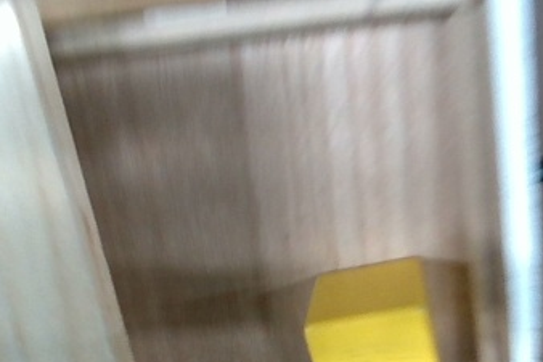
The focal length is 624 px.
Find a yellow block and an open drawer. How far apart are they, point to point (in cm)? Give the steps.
Yellow block: pixel (375, 340), depth ≈ 24.9 cm
Open drawer: pixel (315, 127), depth ≈ 26.6 cm
Gap in the image plane ≈ 9.0 cm
Depth gap = 26.6 − 24.9 = 1.7 cm
Straight-line distance = √(gap in the image plane² + depth gap²) = √(9.0² + 1.7²) = 9.2 cm
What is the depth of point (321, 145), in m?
0.27
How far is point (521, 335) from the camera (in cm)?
22.1
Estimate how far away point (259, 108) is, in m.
0.27
